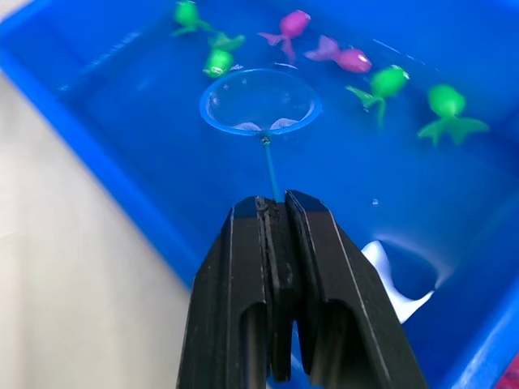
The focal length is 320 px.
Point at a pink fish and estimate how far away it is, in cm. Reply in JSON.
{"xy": [352, 60], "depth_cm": 20.9}
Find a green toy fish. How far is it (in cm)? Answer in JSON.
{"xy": [220, 60], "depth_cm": 22.2}
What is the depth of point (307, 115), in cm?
18.4
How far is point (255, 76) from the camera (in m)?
0.20
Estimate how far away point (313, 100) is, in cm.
19.0
